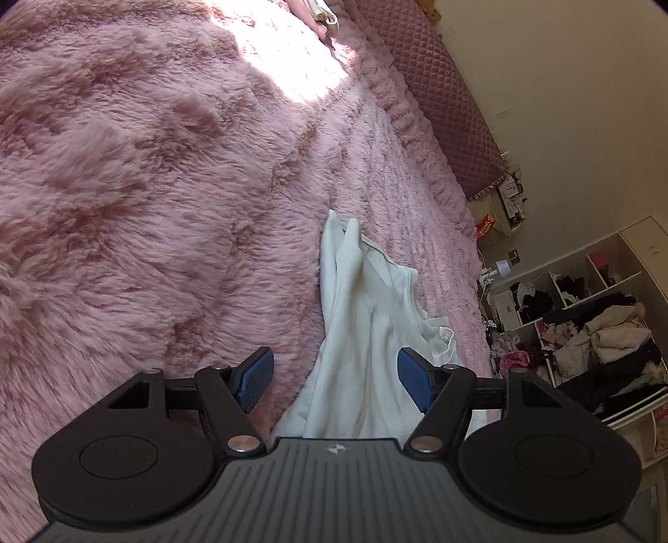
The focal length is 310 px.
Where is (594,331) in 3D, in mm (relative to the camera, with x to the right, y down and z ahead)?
(2015, 409, 1768)

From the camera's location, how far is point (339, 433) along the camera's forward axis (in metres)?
0.16

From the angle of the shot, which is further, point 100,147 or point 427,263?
point 427,263

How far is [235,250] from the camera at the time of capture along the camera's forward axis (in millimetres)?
172

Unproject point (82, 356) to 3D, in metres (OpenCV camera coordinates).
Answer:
(-0.088, 0.027, 0.080)

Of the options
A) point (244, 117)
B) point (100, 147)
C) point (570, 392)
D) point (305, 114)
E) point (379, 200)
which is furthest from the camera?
point (570, 392)

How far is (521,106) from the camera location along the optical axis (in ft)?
5.42

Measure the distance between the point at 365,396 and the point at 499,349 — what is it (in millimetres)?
2595

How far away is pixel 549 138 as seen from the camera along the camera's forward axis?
174.4 centimetres

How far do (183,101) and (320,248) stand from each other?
156mm

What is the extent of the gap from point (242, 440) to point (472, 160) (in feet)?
6.77

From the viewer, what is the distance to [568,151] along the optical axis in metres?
1.76

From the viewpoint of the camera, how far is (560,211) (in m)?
2.11

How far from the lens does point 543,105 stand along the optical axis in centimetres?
159.3

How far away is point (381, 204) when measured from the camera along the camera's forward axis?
0.49 metres

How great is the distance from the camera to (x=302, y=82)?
403 mm

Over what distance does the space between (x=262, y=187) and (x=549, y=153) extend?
250.2cm

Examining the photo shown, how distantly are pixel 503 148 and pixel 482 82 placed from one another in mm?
515

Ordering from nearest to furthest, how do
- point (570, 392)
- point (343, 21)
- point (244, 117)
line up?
point (244, 117) → point (343, 21) → point (570, 392)

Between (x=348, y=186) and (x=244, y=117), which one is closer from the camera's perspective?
(x=244, y=117)

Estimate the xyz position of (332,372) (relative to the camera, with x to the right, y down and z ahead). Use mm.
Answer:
(-1, 54, 177)

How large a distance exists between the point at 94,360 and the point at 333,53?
3.732ft

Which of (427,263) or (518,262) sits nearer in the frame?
(427,263)
